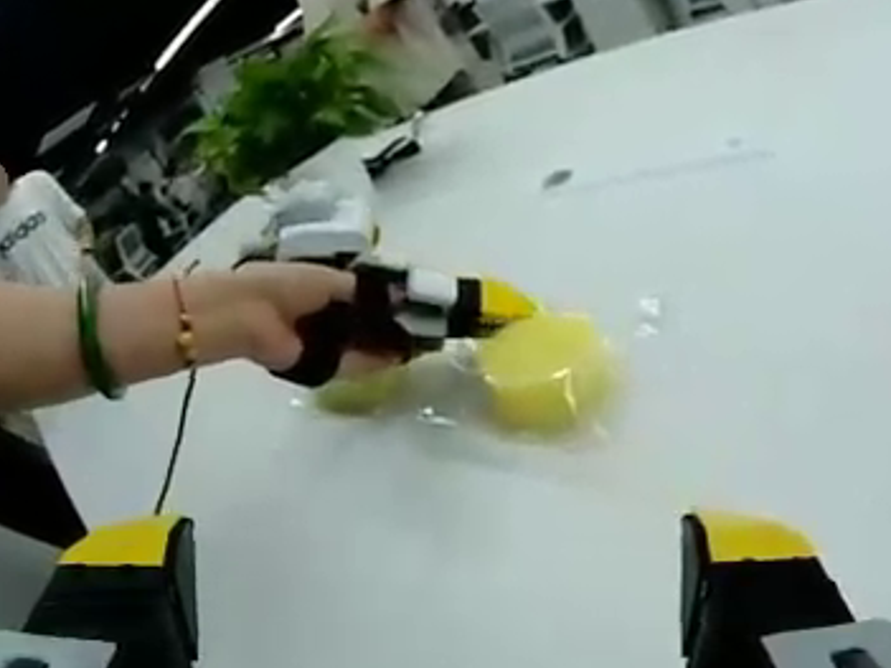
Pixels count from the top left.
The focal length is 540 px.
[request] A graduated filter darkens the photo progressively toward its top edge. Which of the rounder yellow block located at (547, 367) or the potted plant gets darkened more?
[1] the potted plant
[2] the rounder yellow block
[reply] [1]
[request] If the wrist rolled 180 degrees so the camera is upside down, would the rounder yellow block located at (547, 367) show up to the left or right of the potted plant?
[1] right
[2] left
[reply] [2]
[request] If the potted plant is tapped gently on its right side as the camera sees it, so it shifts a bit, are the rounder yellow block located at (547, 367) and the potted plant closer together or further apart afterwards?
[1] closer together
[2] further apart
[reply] [2]
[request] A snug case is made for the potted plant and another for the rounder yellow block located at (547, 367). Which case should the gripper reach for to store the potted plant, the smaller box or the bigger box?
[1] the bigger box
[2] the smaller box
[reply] [1]
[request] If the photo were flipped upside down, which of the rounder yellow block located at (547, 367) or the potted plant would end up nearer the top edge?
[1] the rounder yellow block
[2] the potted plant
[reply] [1]
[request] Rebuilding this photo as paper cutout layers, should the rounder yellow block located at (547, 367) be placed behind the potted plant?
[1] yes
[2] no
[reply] [2]
